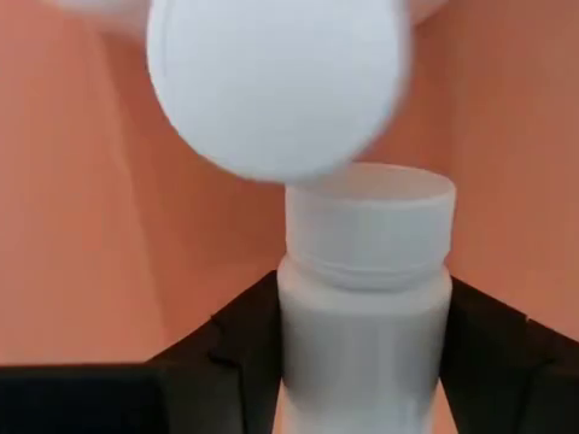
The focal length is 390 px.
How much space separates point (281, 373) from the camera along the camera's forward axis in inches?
3.63

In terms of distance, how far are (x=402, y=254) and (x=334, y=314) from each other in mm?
17

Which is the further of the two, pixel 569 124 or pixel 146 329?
pixel 146 329

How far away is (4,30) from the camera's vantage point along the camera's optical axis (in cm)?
11.9

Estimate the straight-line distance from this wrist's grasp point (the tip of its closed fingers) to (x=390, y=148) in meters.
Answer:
0.046

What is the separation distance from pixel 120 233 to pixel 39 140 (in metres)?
0.037

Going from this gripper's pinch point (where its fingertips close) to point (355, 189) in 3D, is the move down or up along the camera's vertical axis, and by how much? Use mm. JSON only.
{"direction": "up", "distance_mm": 24}

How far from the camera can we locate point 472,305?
78 mm

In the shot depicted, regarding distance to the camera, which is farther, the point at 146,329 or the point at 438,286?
the point at 146,329

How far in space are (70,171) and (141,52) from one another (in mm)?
45

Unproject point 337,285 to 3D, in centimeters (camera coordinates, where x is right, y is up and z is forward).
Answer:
(0.9, -1.3, 7.4)

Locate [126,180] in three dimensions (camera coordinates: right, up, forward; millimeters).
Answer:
(-52, 12, 128)

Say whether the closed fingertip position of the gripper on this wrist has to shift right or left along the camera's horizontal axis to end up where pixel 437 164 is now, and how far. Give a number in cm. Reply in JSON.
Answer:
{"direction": "right", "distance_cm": 3.0}

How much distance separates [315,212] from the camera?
2.86 inches

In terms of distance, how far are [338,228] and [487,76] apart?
0.272ft

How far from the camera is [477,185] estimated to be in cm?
12.5

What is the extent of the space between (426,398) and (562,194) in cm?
8.9

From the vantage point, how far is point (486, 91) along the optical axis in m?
0.117

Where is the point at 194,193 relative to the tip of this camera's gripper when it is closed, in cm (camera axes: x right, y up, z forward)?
(-4.8, 2.7, 2.1)

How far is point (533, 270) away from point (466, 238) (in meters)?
0.029

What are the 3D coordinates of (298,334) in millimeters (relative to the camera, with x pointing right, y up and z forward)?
(2, -24, 79)

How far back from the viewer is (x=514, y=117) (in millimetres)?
119

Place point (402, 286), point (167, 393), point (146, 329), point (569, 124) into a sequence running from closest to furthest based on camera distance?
point (167, 393)
point (402, 286)
point (569, 124)
point (146, 329)

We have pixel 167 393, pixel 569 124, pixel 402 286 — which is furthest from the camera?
pixel 569 124

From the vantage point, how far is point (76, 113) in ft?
0.408

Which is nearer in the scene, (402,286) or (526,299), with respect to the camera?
(402,286)

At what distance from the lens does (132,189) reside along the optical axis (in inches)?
5.09
